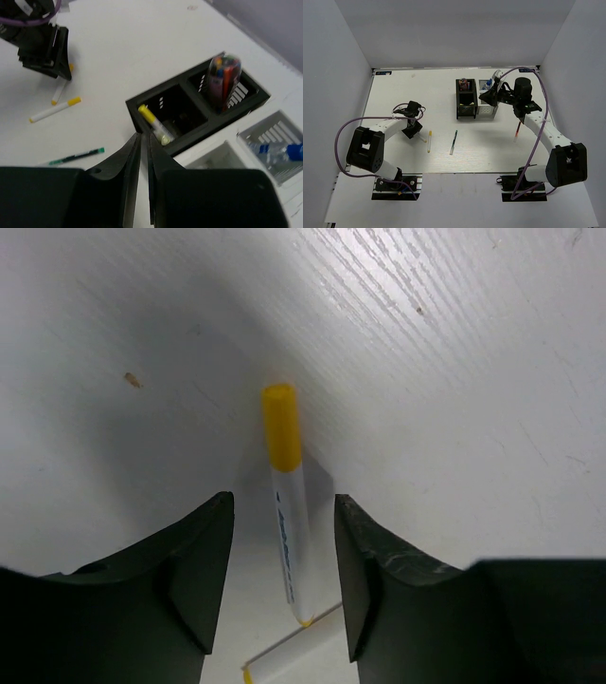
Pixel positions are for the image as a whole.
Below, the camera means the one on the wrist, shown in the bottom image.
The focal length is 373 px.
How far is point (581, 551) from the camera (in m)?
0.188
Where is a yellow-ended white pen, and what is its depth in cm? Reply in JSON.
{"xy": [283, 456], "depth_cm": 13.9}
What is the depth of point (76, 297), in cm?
11.5
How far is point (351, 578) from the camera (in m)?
0.101
